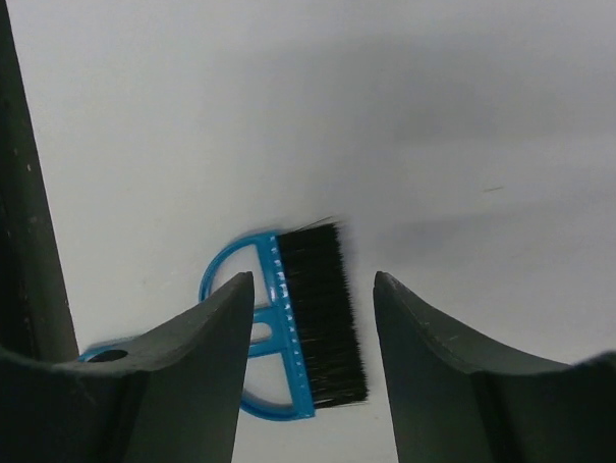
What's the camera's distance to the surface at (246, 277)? About 14.0 cm
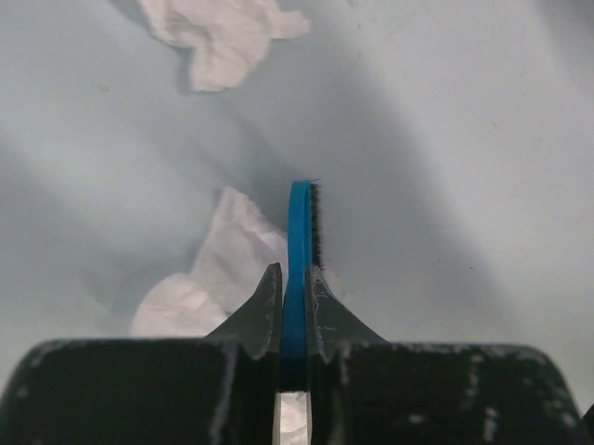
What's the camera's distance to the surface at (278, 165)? About 23.5 cm
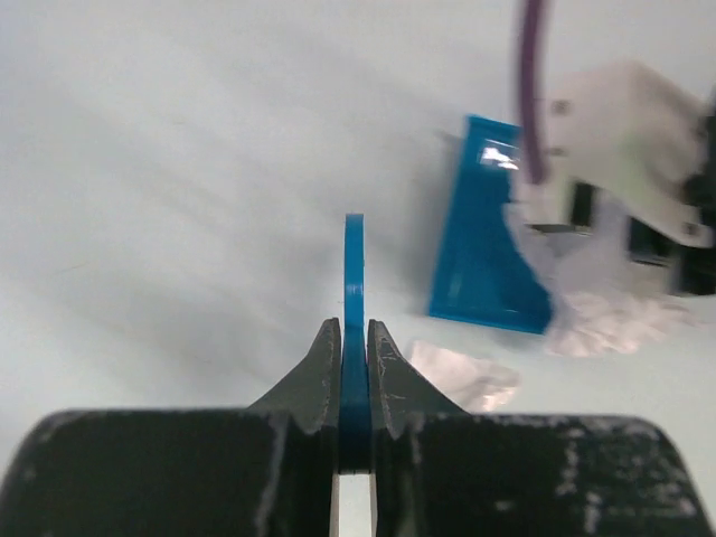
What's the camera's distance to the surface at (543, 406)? About 30.0 cm
